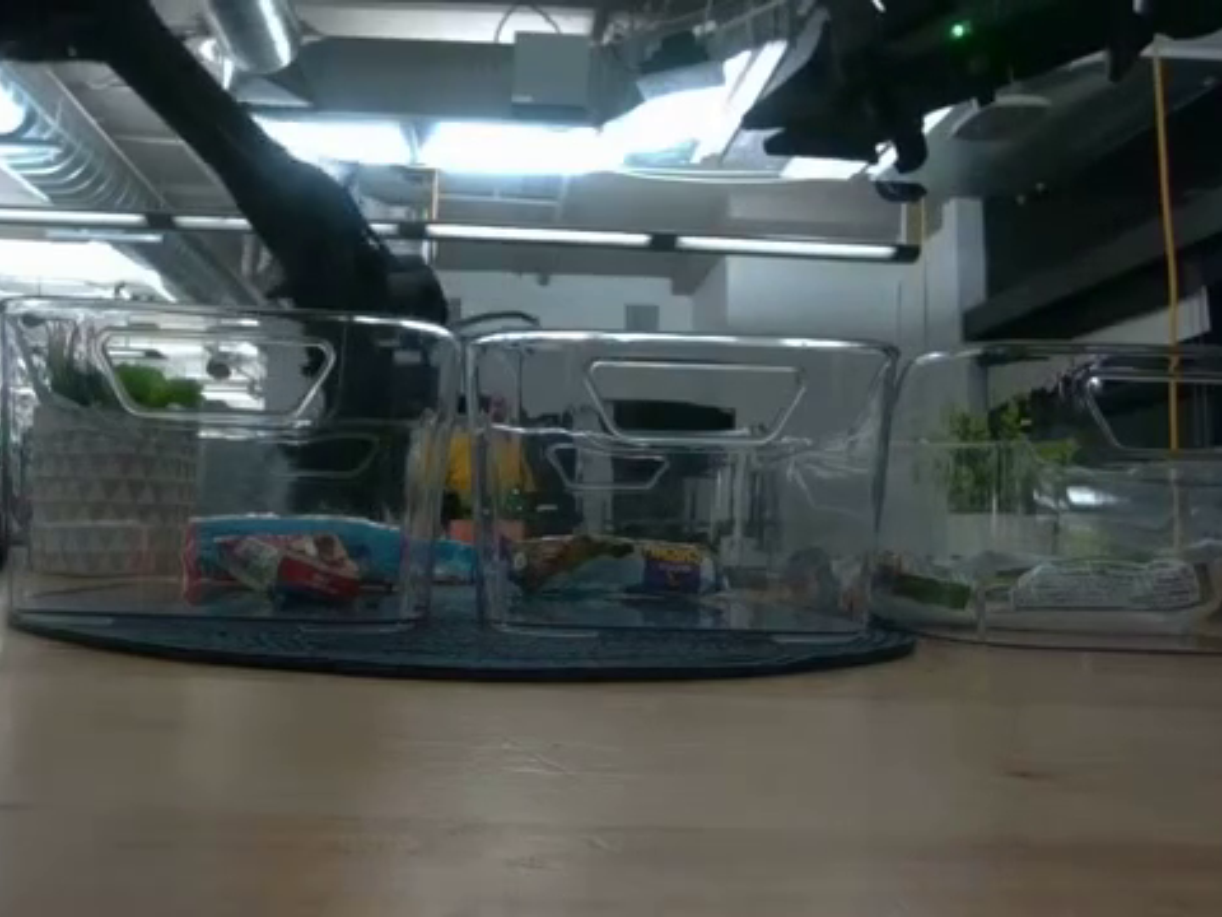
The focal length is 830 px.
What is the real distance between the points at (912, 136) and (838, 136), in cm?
5.1
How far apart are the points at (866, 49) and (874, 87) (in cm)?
3.4
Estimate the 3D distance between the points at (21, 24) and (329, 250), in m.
0.236
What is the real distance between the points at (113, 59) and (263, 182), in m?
0.122
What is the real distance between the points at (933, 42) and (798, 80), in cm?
7.9
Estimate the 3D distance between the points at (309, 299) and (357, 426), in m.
0.122
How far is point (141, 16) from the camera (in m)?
0.556
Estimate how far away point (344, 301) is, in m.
0.655
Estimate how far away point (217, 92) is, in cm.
59.8
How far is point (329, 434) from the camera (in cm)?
58.6
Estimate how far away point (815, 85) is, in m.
0.536
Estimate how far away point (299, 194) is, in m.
0.628
